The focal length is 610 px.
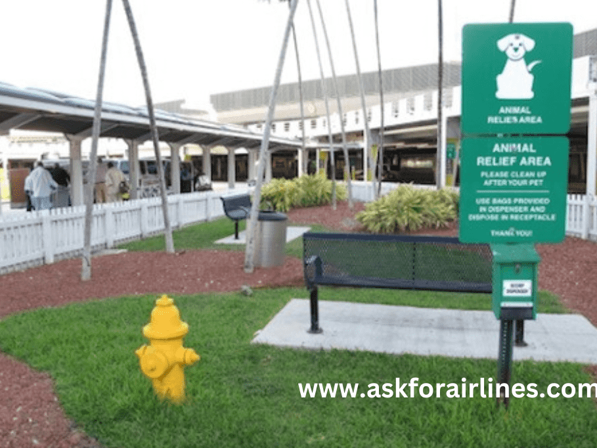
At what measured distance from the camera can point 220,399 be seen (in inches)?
168

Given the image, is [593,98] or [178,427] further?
[593,98]

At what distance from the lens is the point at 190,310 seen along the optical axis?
273 inches

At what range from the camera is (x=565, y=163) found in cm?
374

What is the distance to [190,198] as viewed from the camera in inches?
690

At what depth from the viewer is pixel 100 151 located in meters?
46.0

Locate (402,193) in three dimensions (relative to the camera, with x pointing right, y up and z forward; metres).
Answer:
(2.63, 0.77, 15.18)

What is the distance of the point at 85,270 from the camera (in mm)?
8901

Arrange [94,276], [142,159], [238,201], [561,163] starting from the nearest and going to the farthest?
[561,163]
[94,276]
[238,201]
[142,159]

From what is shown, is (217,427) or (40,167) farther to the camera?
(40,167)

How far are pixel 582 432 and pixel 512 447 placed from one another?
52cm

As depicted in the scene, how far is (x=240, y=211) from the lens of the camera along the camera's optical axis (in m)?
13.6

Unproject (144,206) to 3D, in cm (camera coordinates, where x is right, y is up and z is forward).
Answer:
(-356, 40, 1408)

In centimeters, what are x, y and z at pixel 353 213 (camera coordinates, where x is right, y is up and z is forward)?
(174, 33, 1932)

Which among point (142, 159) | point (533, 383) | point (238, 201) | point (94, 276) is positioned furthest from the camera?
point (142, 159)

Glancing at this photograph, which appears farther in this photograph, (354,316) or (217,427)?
(354,316)

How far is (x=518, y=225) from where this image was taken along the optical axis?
12.7 feet

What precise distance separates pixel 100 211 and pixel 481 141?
9.84m

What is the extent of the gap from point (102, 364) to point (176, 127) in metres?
15.7

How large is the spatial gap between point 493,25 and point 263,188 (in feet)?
55.7

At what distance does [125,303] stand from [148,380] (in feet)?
9.52

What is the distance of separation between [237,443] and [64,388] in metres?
1.63

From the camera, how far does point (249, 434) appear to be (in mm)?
3783
